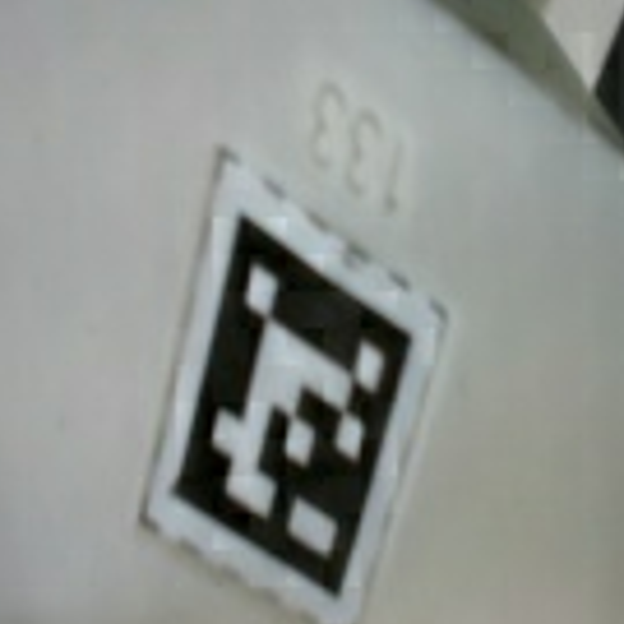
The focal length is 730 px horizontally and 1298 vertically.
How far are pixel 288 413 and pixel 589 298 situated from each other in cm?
3.3

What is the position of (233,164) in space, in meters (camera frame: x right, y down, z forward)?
(-0.008, -0.008, 0.073)

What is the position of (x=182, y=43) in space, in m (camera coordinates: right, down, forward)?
(-0.012, -0.014, 0.071)

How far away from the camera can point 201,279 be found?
76 millimetres

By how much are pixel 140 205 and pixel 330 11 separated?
2.2 centimetres

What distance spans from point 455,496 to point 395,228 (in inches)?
0.76

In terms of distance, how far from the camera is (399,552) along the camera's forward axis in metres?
0.082

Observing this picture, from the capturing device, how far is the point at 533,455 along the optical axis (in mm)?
80

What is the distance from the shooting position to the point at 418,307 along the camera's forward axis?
76mm

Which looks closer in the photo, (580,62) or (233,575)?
(233,575)

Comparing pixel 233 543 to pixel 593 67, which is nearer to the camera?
pixel 233 543

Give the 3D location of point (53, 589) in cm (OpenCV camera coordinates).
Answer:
(-2.8, 1.7, 8.3)

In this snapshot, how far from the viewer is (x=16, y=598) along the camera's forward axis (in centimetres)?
8.3

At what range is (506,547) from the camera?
8.3 cm

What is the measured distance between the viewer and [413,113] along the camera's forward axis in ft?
0.237

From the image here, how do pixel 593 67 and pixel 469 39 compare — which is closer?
pixel 469 39

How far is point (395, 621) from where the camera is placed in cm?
8.4

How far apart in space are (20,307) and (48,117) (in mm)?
12

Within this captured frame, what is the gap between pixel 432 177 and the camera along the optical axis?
74 millimetres

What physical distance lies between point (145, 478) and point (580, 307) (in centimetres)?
4.8

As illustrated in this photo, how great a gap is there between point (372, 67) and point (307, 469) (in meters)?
0.026
